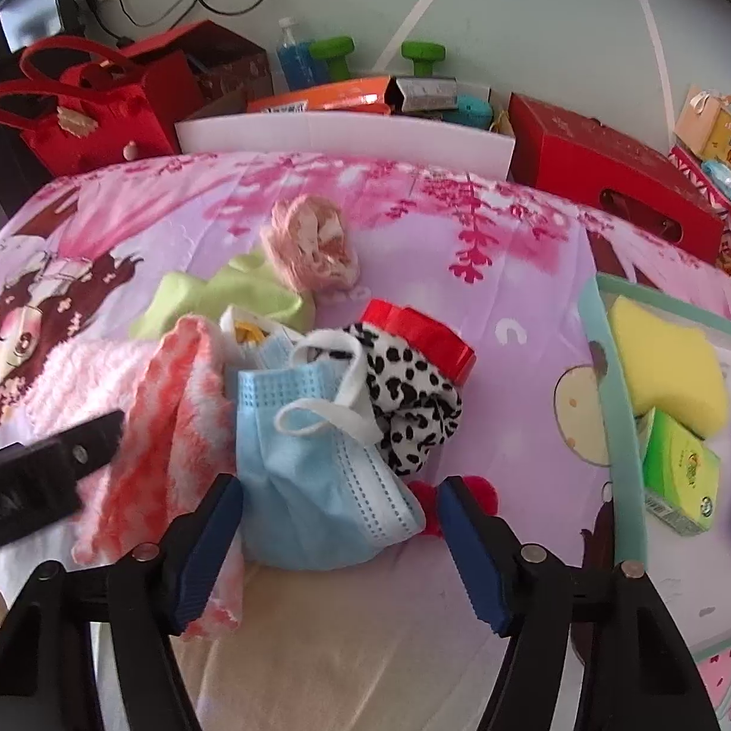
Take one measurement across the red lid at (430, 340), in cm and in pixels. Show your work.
True size ≈ 5.1 cm
Edge pixels: (370, 301), (471, 368)
Size in pixels = √((471 - 370)² + (368 - 301)²) = 121 px
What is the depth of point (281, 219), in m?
0.171
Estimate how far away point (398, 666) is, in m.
0.113
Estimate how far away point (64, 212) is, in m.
0.307
